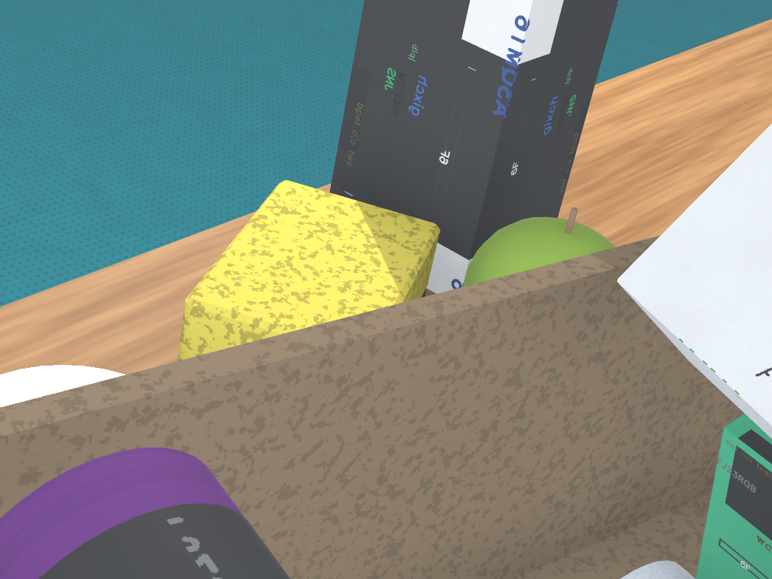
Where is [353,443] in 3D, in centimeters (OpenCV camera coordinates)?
(-0.8, 3.9, 35.5)

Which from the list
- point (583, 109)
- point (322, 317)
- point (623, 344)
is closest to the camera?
point (623, 344)

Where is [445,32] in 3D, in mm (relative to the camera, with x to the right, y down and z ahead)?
(23, -100, 546)

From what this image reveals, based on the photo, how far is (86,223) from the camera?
214.1cm

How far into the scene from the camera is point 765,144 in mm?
335

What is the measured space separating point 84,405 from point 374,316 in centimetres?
8.1

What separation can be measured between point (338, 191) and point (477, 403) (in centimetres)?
24.4

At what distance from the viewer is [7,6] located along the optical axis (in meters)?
2.792

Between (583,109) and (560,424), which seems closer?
(560,424)

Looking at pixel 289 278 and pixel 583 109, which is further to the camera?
pixel 583 109

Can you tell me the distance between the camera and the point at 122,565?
229mm

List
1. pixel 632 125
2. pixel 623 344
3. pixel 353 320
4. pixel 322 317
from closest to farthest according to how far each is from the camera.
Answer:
1. pixel 353 320
2. pixel 623 344
3. pixel 322 317
4. pixel 632 125

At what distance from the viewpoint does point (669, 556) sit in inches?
18.49

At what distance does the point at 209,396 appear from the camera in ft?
1.026

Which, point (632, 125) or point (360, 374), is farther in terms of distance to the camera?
point (632, 125)

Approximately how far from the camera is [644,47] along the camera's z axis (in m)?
3.265

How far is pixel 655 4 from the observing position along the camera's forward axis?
3.551 metres

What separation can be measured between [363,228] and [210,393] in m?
0.248

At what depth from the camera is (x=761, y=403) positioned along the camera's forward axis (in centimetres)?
31.4

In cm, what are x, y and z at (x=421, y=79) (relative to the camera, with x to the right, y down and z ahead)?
(1.4, -8.4, 56.0)

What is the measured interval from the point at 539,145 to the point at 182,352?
176 millimetres

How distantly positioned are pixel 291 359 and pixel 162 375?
31 mm

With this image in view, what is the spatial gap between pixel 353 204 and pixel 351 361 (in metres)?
0.238
